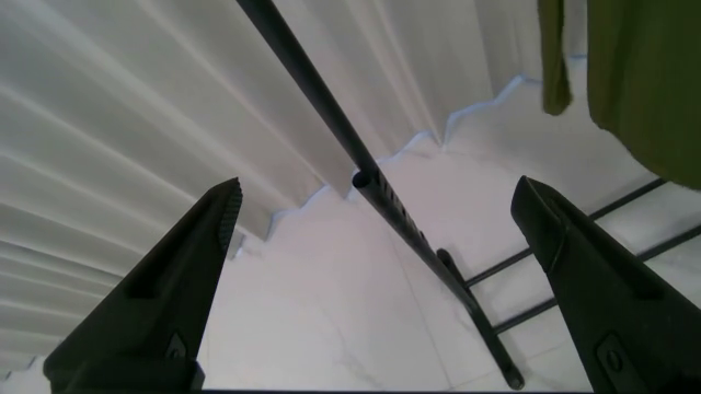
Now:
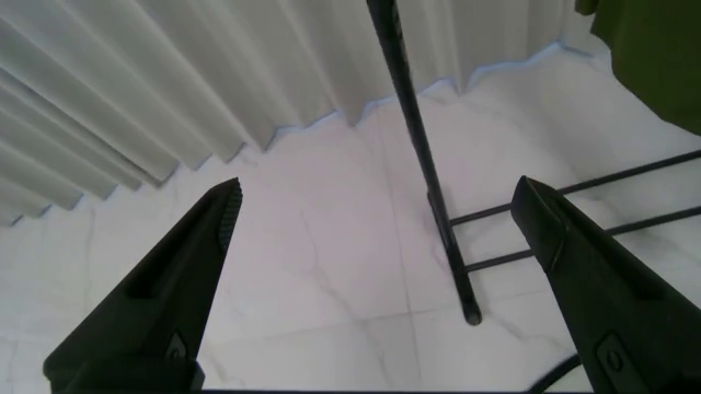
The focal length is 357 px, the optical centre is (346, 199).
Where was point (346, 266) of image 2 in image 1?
[376, 348]
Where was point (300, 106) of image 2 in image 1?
[290, 190]
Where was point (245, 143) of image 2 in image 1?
[245, 236]
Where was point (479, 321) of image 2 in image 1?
[521, 384]
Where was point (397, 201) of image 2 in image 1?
[408, 269]
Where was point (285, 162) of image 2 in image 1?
[288, 247]
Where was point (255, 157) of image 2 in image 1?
[258, 246]
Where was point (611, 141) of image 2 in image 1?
[598, 168]
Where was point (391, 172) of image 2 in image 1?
[395, 239]
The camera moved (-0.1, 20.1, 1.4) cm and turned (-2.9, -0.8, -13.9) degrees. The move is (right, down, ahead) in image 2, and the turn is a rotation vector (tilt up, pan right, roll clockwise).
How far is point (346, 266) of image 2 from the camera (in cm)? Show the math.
Same point in image 1: (376, 348)
Lens distortion: small
With the camera's turn undone = (376, 348) rotated by (2.9, 0.8, 13.9) degrees = (346, 331)
Shift in y = 331 - 266 = 65 px
Pixels from centre = 331 - 199 = 132 px
Depth = (focal length * move down - pixels from centre * move ahead) / shift = (357 * 20.1 - 132 * 1.4) / 65 = (7175.7 - 184.8) / 65 = 6990.9 / 65 = 107.6 cm
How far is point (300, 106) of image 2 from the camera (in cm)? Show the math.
Same point in image 1: (290, 190)
Lens distortion: small
With the camera's turn undone = (290, 190) rotated by (2.9, 0.8, 13.9) degrees = (301, 159)
Shift in y = 159 - 106 = 53 px
Pixels from centre = 159 - 199 = -40 px
Depth = (focal length * move down - pixels from centre * move ahead) / shift = (357 * 20.1 - (-40) * 1.4) / 53 = (7175.7 - (-56)) / 53 = 7231.7 / 53 = 136.4 cm
